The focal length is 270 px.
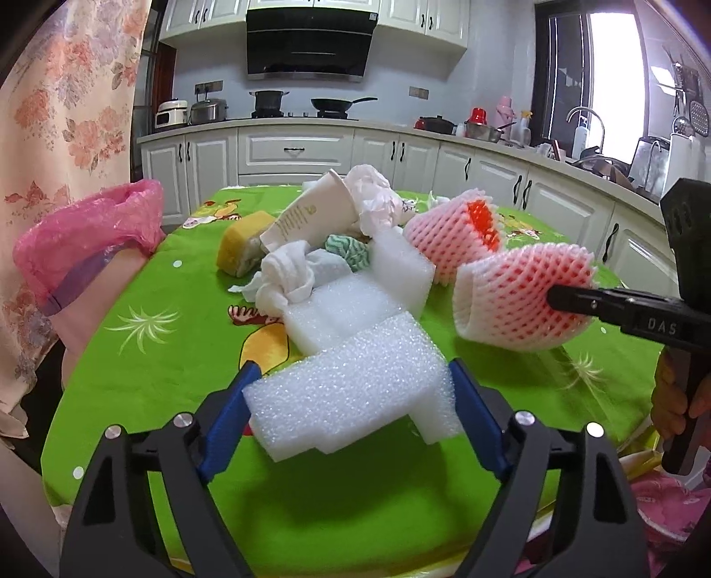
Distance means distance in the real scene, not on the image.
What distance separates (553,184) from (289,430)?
1103 millimetres

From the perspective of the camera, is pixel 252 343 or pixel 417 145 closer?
pixel 252 343

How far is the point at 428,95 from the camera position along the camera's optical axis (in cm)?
183.3

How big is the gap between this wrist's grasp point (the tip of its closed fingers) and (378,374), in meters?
0.03

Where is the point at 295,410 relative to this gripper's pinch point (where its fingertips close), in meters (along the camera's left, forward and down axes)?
(0.020, -0.042, 0.006)

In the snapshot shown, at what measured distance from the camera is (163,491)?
3.32 inches

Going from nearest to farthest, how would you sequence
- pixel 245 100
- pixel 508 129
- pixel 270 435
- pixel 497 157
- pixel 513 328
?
pixel 270 435
pixel 513 328
pixel 497 157
pixel 508 129
pixel 245 100

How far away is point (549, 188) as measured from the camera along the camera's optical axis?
775mm

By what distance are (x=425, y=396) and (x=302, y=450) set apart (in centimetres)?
5.2

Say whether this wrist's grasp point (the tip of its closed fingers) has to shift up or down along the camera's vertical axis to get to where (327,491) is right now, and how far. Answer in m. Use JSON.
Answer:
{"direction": "down", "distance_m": 0.060}

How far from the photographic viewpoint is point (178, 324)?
0.607 feet

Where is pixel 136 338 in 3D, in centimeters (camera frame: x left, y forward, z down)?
(17.3, 16.5, 3.6)

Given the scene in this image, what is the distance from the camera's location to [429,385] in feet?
0.34

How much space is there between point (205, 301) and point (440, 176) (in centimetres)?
176.9

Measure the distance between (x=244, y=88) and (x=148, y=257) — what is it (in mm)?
2173

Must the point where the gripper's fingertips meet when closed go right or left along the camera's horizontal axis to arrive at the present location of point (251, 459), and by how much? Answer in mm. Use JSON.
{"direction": "left", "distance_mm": 52}

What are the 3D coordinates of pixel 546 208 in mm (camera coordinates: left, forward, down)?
(-722, 810, -317)

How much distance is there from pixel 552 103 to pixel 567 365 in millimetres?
2124

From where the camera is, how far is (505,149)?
3.180ft

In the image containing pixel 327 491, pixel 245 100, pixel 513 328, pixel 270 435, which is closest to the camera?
pixel 270 435

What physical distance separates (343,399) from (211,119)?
2.10 metres

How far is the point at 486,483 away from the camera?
10.8 centimetres

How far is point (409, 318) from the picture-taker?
0.12 meters

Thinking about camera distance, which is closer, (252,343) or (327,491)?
(327,491)

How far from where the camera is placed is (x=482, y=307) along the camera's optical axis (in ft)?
0.54

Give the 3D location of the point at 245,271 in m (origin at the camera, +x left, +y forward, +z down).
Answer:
(0.102, 0.243, -0.020)
